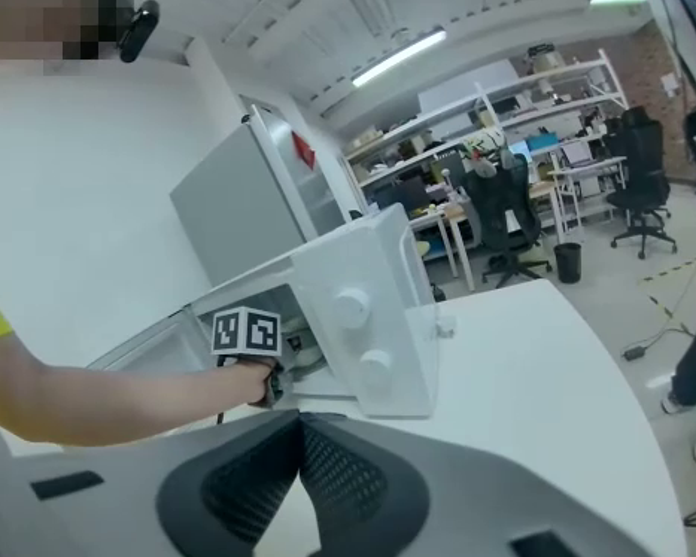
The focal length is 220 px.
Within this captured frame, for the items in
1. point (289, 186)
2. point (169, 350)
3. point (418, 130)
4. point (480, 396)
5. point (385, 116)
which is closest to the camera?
point (480, 396)

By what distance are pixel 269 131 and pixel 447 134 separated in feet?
14.525

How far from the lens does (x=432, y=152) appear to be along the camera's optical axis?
8.622ft

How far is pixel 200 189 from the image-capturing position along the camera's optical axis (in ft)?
2.425

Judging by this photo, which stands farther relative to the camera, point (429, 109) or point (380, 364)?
point (429, 109)

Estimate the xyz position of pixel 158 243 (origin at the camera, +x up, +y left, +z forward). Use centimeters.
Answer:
(17.2, 79.8, 75.3)

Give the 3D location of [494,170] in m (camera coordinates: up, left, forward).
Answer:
(0.736, -1.015, 1.408)

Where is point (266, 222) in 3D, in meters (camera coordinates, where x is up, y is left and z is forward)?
(0.200, 0.278, 0.739)

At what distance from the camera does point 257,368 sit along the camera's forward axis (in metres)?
0.289

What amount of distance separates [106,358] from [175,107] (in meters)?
1.576

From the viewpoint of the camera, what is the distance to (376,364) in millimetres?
240

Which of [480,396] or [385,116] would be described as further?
[385,116]

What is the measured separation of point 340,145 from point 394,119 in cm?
135.4

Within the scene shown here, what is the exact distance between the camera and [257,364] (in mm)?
295

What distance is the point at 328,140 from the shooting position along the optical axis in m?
3.140

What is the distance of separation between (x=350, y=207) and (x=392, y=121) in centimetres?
246.1

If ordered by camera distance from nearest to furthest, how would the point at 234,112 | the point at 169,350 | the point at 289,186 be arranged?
the point at 169,350 < the point at 289,186 < the point at 234,112

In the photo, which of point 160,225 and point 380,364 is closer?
point 380,364

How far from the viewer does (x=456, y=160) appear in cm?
225.9

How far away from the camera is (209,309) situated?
37.5cm

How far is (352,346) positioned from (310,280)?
89mm

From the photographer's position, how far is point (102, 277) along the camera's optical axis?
51.7 centimetres

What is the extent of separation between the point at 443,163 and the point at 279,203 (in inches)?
92.04
